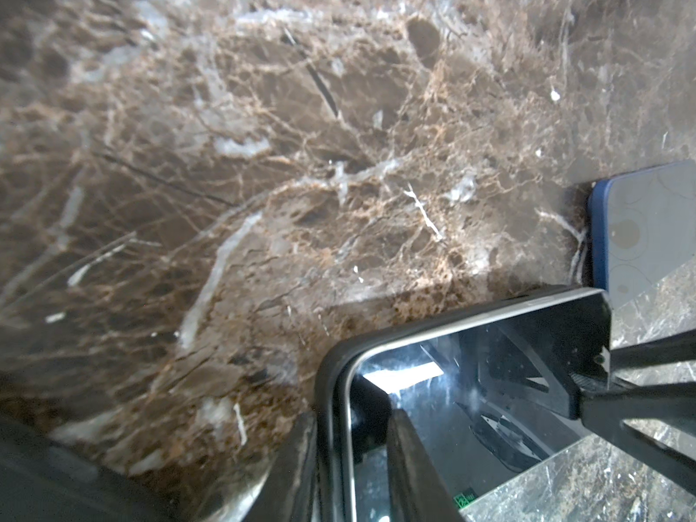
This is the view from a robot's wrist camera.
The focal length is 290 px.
does the spot at (177, 87) sit further than 0.1 metres away from the lens
Return a boolean.
Answer:
false
does the black phone case at (325, 375) sit further than 0.04 metres away from the lens
Return a boolean.
Answer:
true
does the spot at (297, 397) sit further than 0.05 metres away from the lens
Return a boolean.
Answer:
true
does the spot at (241, 411) sit further than 0.05 metres away from the lens
Return a boolean.
Answer:
true
does the spot at (230, 99) sit further than 0.05 metres away from the lens
Return a boolean.
Answer:
true
does the spot at (403, 366) sit further than 0.2 metres away from the lens
Return a boolean.
Answer:
false
How far does the camera sit from the spot at (369, 331), in m?
Answer:
0.108
Work out how far the spot at (116, 334) is from the camera's viewpoint. In m, please.
Answer:
0.075
